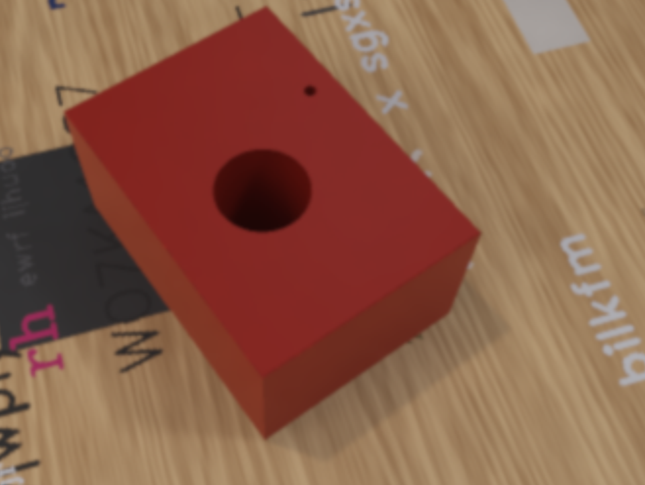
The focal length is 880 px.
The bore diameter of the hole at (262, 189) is 3.0cm.
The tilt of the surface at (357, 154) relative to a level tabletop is 0°.
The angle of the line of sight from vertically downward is 30°.
